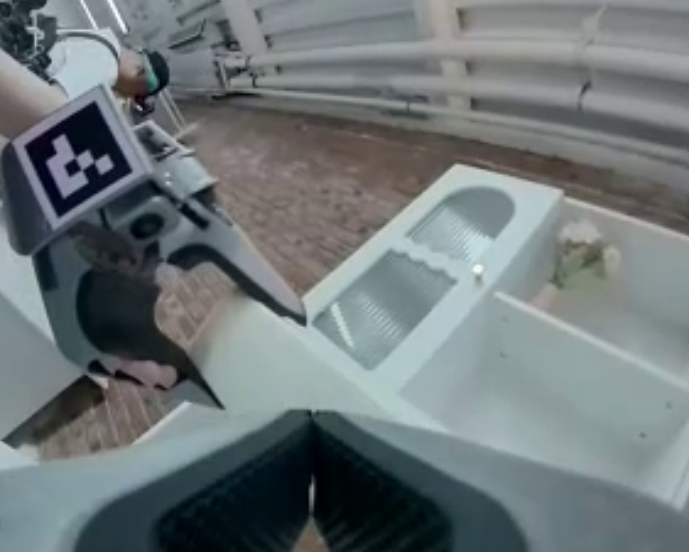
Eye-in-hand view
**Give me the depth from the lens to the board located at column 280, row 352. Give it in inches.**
Estimated at 8.2 in.

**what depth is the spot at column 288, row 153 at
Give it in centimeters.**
213.9 cm.

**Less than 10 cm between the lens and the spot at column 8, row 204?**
no

